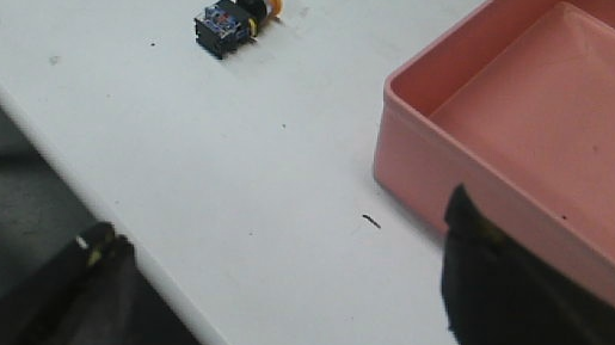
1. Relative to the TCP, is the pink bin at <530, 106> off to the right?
Yes
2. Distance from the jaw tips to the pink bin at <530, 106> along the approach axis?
36 centimetres from the fingertips.
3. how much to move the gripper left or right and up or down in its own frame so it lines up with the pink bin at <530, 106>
You'd move 21 centimetres to the right and 11 centimetres down.
